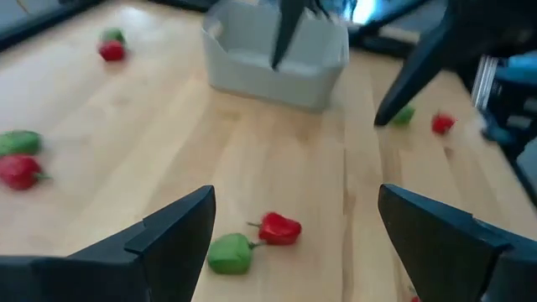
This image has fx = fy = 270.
From the camera's view, a person staring at the red pepper located at (280, 230) hears 'look at the green pepper located at (19, 141)'. Which way do they turn, right or left?
[A] right [B] left

B

Is a leftward move in the image the correct choice for getting from the green pepper located at (19, 141) to the red pepper located at (280, 230)?
[A] yes [B] no

B

